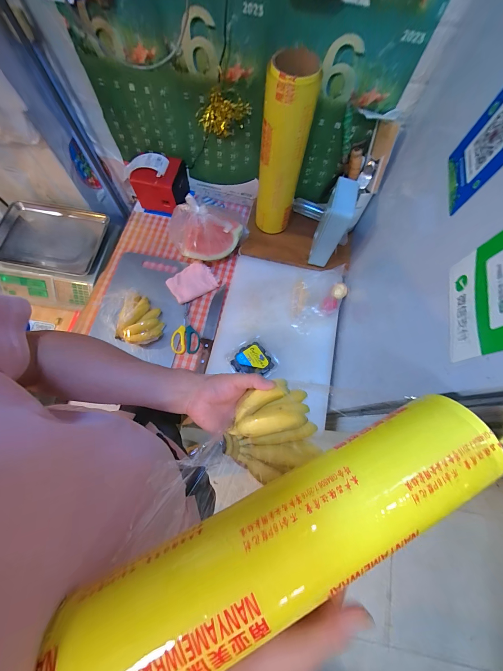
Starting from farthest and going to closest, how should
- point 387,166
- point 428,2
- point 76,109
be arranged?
1. point 76,109
2. point 387,166
3. point 428,2

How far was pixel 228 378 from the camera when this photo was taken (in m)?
0.370

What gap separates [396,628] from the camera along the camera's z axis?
1180 millimetres

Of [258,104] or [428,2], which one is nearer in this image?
[428,2]

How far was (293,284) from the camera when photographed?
2.344ft

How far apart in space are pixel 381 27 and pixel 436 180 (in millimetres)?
289

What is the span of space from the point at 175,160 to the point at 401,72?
1.836 ft

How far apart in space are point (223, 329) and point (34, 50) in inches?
29.82

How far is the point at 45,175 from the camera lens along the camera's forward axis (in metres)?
0.791

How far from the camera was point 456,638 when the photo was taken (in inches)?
47.14

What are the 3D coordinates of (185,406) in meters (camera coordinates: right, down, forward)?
(-0.095, 0.103, 0.370)

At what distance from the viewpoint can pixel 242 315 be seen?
703 millimetres

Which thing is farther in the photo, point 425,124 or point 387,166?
point 387,166

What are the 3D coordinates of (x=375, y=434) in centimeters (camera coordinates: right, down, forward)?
(11.7, 9.4, 24.4)

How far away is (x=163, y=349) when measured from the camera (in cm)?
67.6

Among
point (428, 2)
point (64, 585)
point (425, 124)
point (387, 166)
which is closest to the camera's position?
point (64, 585)

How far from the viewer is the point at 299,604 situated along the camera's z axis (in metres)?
0.187

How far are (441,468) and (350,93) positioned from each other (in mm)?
699

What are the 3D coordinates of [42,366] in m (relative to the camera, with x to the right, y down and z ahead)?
(-0.262, 0.039, 0.323)

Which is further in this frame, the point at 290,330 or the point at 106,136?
the point at 106,136

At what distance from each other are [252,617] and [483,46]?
82.2 centimetres

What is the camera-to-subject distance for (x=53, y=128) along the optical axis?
73.3cm

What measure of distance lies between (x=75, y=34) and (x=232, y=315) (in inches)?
28.07
